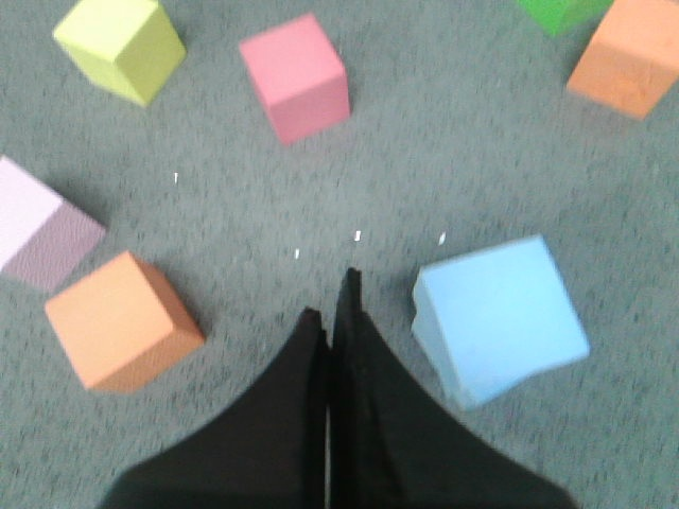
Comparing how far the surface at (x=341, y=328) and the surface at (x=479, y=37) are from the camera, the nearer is the surface at (x=341, y=328).
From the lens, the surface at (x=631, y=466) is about 319 mm away.
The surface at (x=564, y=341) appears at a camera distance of 233 mm.
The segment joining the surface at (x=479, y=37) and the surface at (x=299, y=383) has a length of 417 mm.
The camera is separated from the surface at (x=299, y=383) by 88 mm.
